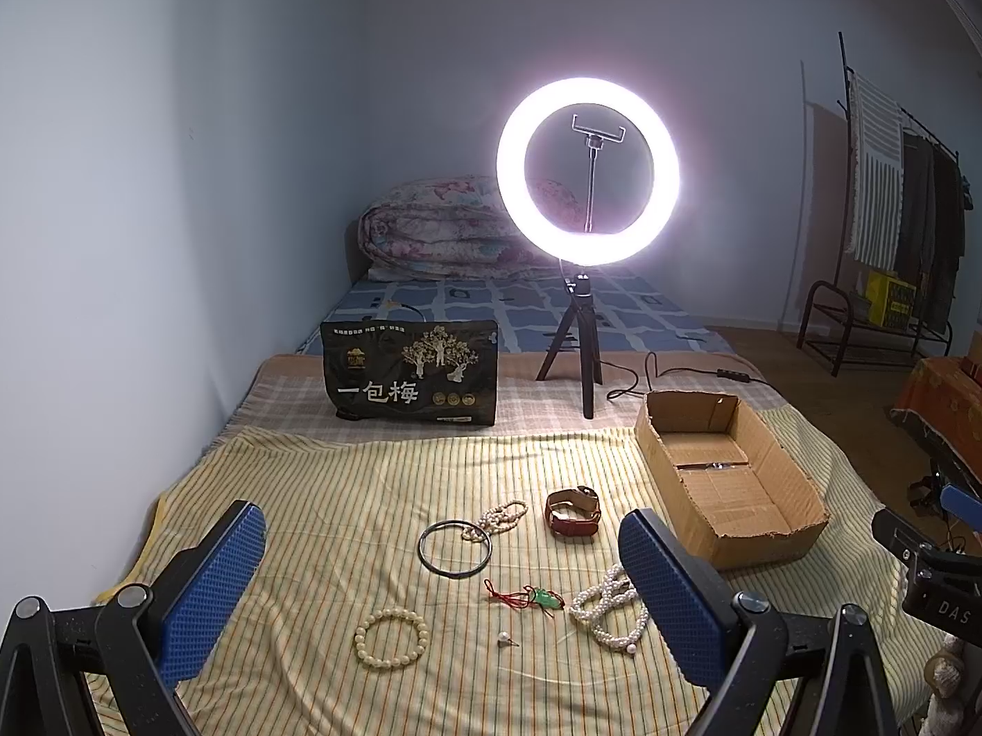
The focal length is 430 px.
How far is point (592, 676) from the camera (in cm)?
26.4
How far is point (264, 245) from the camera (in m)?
0.73
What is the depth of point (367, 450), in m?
0.53
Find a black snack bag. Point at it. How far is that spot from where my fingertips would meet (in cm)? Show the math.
Where the fingertips would meet: pixel (436, 497), depth ≈ 13.1 cm
Black snack bag: pixel (412, 380), depth ≈ 57.4 cm
Forward = object depth − fingertip depth = 57.4 − 13.1 = 44.3 cm
Right of the fingertips ≈ -3.2 cm
Down from the fingertips ≈ -4.2 cm
Straight-line distance = √(forward² + right² + down²) = √(44.3² + (-3.2)² + (-4.2)²) = 44.6 cm
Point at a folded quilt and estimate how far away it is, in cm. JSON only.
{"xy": [437, 230], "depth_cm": 126.4}
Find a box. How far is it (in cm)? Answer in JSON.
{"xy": [731, 476], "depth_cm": 44.0}
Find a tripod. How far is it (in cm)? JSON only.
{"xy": [588, 342], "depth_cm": 59.5}
